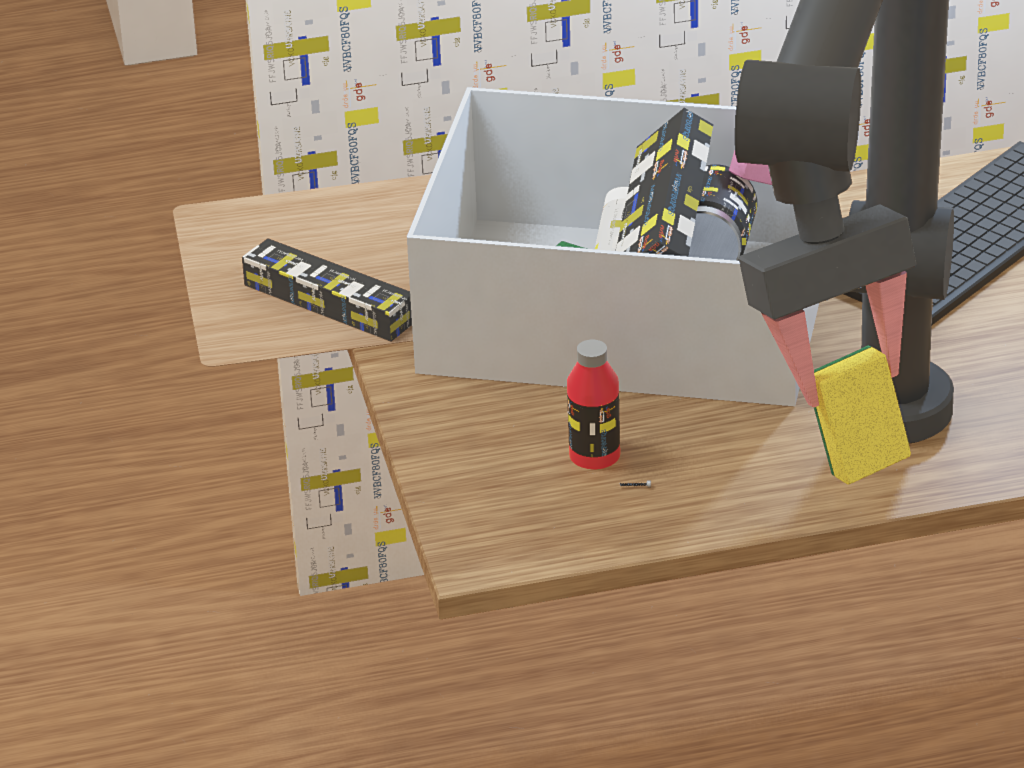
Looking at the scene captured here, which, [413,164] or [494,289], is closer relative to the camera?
[494,289]

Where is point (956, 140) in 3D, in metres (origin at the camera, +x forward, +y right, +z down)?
(4.561, 0.555, -0.304)

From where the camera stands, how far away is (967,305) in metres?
3.889

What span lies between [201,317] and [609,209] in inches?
18.03

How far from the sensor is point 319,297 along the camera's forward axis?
12.800 ft

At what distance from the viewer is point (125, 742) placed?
4.508 metres

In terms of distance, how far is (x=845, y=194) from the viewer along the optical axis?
4076 millimetres

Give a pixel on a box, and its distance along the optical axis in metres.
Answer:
(666, 187), 3.735 metres

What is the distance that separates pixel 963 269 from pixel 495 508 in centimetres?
62.7

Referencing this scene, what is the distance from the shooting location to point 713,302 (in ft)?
12.120

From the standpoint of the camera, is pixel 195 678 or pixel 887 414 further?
pixel 195 678

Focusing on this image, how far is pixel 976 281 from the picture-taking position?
3.901 meters

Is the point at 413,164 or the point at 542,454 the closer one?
the point at 542,454

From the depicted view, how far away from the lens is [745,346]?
12.198 feet

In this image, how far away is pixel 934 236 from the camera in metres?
3.572

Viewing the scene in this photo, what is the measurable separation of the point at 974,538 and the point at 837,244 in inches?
63.94

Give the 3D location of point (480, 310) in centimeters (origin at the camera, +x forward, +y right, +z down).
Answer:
(375.7, -3.2, -7.6)

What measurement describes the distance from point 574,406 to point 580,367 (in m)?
0.042
